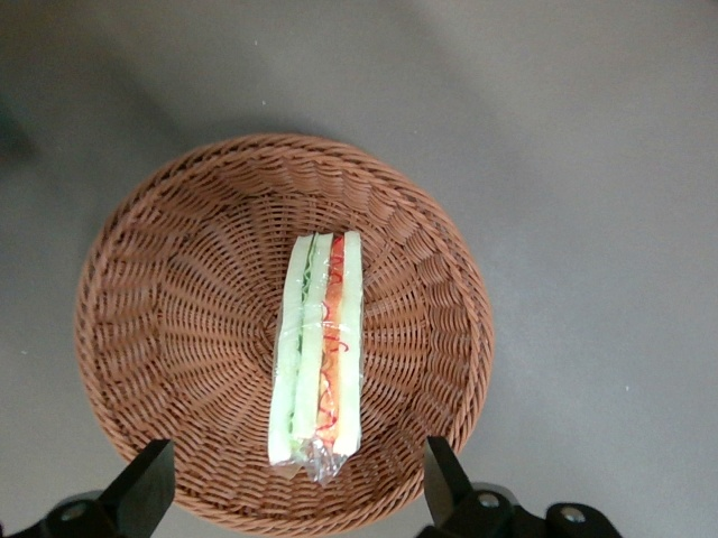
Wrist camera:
**Question:** Next, the distance between the basket at (168, 304) and the sandwich at (319, 351).
**Answer:** Around 15.1 centimeters.

**Question:** Is the distance from the camera to the basket at (168, 304) smaller than the distance from the camera to the sandwich at (319, 351)?
**Answer:** No.

**Question:** Estimate the distance between the camera and the spot at (553, 438).
**Answer:** Maybe 36.9 centimeters.

**Question:** What is the depth value of the spot at (236, 256)?
**Answer:** 33.2 centimeters or so.

**Question:** Roughly how far is the spot at (285, 373) from the spot at (88, 433) in the actual scene?
**Answer:** It's about 23.8 centimeters.

**Question:** Please verify whether the lens is less than 20 centimeters from the spot at (285, 373).
**Answer:** No.

**Question:** The spot at (264, 131) or the spot at (152, 444), which one's closer?
**Answer:** The spot at (152, 444), by the look of it.

